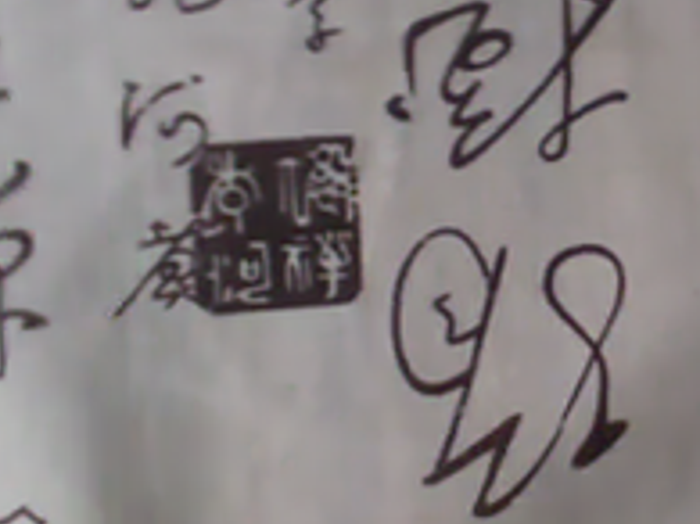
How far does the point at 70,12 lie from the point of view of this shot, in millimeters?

318 millimeters.

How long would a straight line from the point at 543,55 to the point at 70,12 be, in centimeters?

approx 8.9 centimeters

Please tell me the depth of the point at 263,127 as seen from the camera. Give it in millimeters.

309 millimeters.

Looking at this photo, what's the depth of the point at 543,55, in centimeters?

The depth is 29.7 centimeters.

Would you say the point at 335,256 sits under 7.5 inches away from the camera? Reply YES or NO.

NO.

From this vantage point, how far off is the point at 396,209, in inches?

11.9 inches.

